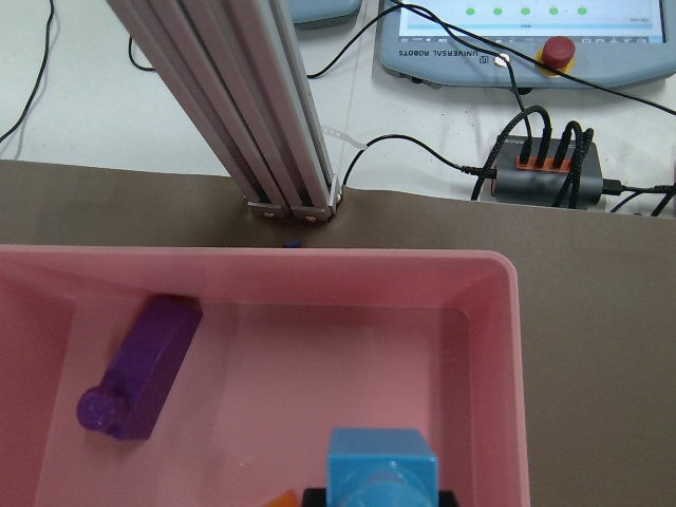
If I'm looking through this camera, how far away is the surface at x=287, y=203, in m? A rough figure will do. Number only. 0.36
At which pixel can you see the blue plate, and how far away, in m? blue plate not visible
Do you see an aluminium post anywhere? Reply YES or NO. YES
